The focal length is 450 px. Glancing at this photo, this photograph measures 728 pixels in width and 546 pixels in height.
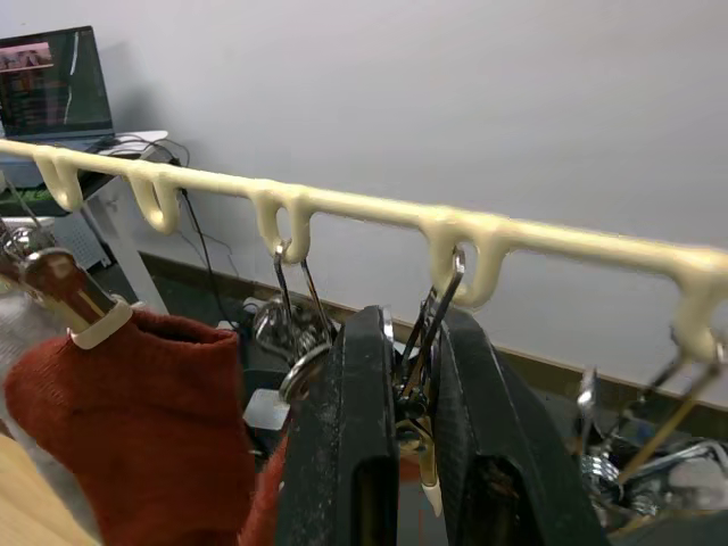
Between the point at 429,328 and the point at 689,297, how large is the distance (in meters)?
0.043

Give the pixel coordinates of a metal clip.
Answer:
(429,313)

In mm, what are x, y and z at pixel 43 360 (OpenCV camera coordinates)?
(-111, 32, 152)

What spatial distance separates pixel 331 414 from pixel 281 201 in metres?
0.043

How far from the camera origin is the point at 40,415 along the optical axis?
15.5 centimetres

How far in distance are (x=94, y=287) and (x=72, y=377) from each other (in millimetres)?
33

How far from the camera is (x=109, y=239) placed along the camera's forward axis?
979mm

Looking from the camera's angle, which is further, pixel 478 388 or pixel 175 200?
pixel 175 200

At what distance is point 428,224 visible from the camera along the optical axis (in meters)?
0.078

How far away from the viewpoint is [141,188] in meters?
0.107

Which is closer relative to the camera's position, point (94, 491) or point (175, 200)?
point (175, 200)

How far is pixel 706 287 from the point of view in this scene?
0.068 meters

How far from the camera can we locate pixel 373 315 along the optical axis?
0.088 m

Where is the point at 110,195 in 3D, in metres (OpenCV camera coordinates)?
(-0.544, -0.157, 0.945)

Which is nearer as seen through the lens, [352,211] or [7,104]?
[352,211]

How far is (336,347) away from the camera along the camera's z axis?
0.079 metres

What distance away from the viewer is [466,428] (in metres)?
0.063

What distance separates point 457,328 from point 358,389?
2.5 centimetres
